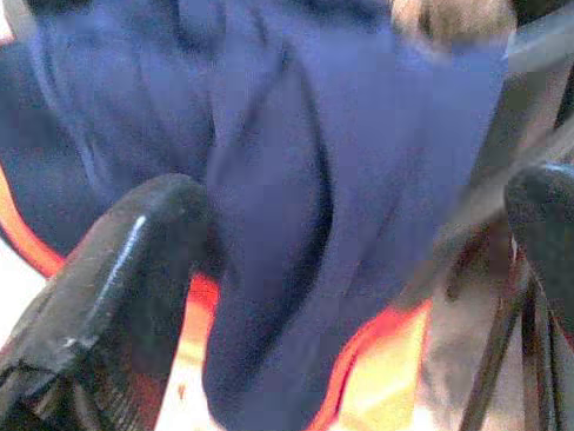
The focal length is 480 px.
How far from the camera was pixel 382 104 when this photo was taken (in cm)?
11.3

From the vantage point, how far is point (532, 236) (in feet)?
0.311

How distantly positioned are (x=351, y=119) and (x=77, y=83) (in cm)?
7.7

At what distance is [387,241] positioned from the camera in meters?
0.117

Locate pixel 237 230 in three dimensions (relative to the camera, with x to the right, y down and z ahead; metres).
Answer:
(-0.012, 0.003, 0.112)

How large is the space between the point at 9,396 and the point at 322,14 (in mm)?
235

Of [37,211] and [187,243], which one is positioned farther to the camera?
[37,211]

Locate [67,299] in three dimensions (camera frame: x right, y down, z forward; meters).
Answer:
(-0.029, 0.011, 0.062)

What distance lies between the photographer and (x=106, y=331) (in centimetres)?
6.0

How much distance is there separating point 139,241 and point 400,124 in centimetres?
7.0

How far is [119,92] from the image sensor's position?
0.405ft

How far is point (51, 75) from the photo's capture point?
134 millimetres

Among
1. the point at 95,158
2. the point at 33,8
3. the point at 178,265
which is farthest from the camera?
the point at 33,8

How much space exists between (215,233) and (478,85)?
0.076 m

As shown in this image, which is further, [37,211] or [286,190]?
[37,211]

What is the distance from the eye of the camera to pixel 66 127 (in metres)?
0.136

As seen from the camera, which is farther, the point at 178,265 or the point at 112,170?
the point at 112,170

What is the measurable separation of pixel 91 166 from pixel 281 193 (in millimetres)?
60

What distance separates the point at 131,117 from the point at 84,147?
0.069 ft

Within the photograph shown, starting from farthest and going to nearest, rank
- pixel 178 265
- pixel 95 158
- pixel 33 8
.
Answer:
pixel 33 8, pixel 95 158, pixel 178 265

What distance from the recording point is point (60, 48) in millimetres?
134

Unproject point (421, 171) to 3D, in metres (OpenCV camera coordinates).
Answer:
(0.032, -0.011, 0.115)

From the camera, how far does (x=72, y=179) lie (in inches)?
5.56
